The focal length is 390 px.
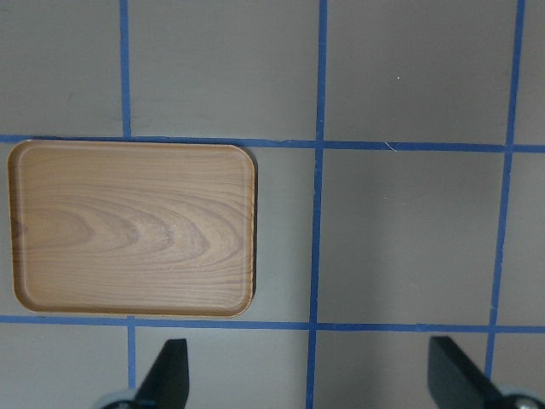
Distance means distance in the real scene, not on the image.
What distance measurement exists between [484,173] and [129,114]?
45.8cm

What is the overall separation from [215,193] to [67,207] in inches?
7.47

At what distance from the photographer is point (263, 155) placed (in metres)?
0.50

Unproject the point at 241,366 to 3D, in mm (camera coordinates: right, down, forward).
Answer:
(-45, 218, 535)

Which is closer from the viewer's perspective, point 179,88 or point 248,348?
point 179,88

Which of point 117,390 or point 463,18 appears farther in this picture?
point 117,390

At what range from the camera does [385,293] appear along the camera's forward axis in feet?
1.72

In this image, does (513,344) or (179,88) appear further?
(513,344)

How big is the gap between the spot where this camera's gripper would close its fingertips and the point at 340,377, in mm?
424

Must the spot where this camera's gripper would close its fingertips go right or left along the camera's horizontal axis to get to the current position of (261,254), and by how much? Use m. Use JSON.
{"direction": "left", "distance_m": 0.030}

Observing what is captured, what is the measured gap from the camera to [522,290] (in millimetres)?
526

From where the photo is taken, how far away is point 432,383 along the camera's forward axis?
0.473 feet

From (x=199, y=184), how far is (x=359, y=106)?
225 mm

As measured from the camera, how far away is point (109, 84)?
19.33 inches

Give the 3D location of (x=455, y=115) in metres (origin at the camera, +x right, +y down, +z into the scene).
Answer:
(0.228, -0.114, 0.498)

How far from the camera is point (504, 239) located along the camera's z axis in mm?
518

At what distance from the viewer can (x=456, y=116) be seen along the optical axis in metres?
0.50

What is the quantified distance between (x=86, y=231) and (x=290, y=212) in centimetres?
26.5

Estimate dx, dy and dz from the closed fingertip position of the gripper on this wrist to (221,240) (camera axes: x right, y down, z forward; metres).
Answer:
(-0.081, -0.013, 0.353)

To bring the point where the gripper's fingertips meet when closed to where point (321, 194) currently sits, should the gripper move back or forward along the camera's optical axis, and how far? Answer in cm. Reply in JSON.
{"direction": "forward", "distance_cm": 34.9}

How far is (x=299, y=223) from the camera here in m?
0.51

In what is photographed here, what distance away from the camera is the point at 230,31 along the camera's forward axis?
48.5 centimetres

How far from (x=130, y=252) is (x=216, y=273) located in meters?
0.12

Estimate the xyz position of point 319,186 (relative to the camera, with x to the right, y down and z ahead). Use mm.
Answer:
(58, -26, 508)

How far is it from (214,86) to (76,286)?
0.32m
